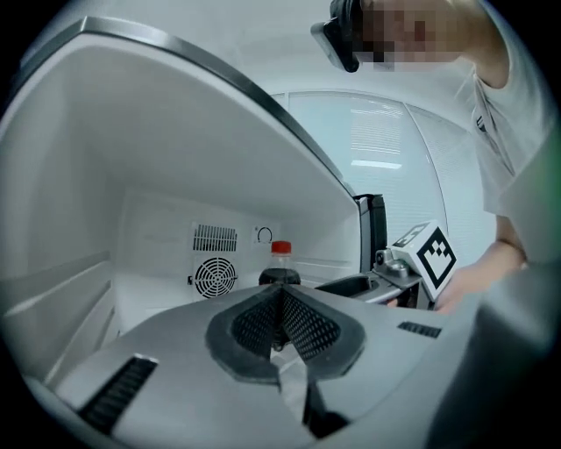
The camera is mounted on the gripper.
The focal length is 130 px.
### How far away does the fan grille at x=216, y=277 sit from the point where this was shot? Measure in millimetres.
Roughly 217 millimetres.

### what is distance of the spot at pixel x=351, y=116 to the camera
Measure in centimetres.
85.5 centimetres or so.

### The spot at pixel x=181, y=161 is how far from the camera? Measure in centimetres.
10.6 centimetres from the camera.

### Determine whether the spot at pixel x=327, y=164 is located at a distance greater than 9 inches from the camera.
No.

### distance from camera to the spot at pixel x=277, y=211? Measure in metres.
Approximately 0.286 metres.

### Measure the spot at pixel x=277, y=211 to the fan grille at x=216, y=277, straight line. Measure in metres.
About 0.180 metres, straight-line.

